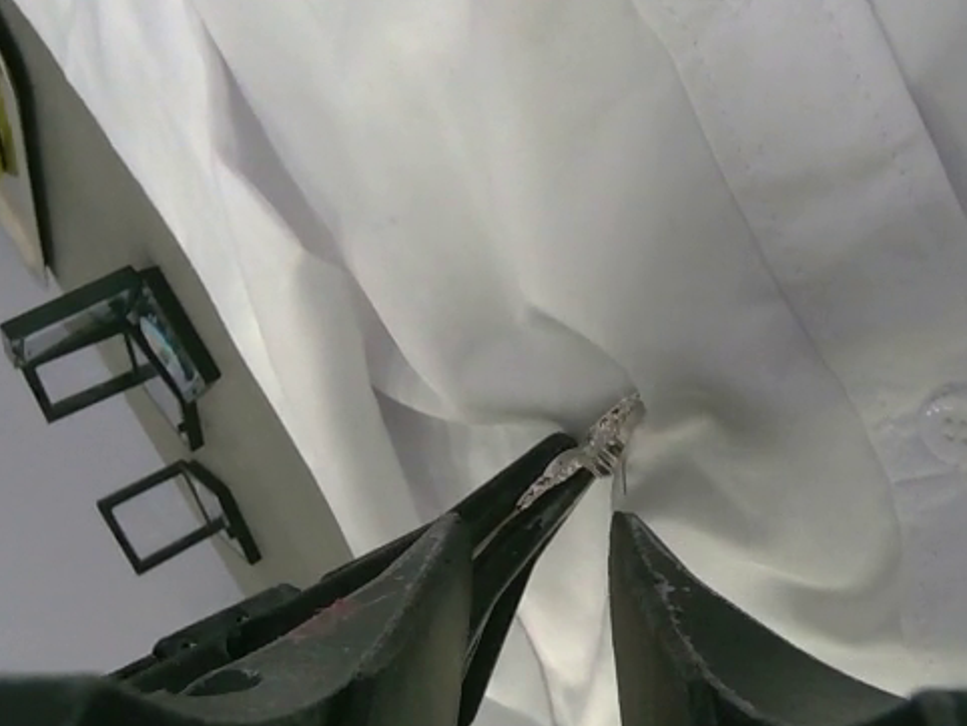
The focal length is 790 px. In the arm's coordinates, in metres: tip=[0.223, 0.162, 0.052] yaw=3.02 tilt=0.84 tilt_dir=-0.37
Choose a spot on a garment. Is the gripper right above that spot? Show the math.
Garment: at (510, 177)
Spot straight below the gripper: (660, 434)
Gap right in the image: about -0.044 m
Gap up in the image: about 0.044 m
Image right, in the arm's axes = (cos(yaw), sin(yaw)) = (cos(3.02), sin(3.02)) = (-0.993, 0.121)
Image up, in the arm's axes = (-sin(yaw), cos(yaw)) = (-0.121, -0.993)
Move = gap right * image right + gap up * image up = -0.044 * (-0.993, 0.121) + 0.044 * (-0.121, -0.993) = (0.038, -0.049) m
Goal = tip + move = (0.223, 0.162) + (0.038, -0.049) = (0.261, 0.113) m
Distance to move = sqrt(0.038^2 + (-0.049)^2) = 0.062 m
Lined up (within 0.02 m)? 0.062 >= 0.02, so no
